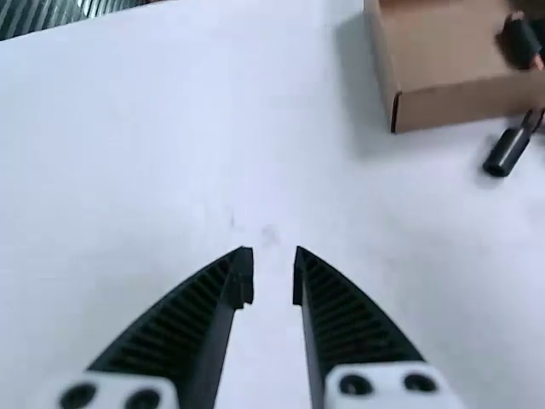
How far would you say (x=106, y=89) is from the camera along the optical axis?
40.2 centimetres

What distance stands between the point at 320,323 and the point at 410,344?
22 millimetres

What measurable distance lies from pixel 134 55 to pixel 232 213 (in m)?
0.229

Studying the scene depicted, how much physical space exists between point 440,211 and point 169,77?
0.942 feet

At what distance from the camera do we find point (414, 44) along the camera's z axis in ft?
1.127

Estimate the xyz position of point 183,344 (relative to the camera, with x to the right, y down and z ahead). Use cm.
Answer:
(-2.1, 3.4, 9.2)

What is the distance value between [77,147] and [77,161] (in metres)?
0.016

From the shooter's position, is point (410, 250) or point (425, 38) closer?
point (410, 250)

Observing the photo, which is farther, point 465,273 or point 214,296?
point 465,273

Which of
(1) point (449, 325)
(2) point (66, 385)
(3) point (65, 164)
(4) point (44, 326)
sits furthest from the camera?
(3) point (65, 164)

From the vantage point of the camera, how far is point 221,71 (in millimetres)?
380

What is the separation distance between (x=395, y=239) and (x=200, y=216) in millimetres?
153

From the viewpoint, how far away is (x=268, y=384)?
251mm

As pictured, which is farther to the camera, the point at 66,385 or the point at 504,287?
the point at 504,287

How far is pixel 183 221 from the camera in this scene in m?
0.317

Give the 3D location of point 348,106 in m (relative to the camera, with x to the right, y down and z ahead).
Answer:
(0.065, -0.084, 0.331)

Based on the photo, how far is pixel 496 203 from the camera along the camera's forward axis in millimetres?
268

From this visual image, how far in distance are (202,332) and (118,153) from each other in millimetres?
305

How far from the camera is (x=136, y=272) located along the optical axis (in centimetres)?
30.7

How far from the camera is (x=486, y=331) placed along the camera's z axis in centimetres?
23.5

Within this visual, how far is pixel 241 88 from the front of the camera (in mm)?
365

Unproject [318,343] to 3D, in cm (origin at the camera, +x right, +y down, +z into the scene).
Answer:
(1.1, 3.3, 9.0)

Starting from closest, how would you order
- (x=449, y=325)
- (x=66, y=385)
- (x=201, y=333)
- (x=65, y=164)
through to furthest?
1. (x=66, y=385)
2. (x=201, y=333)
3. (x=449, y=325)
4. (x=65, y=164)
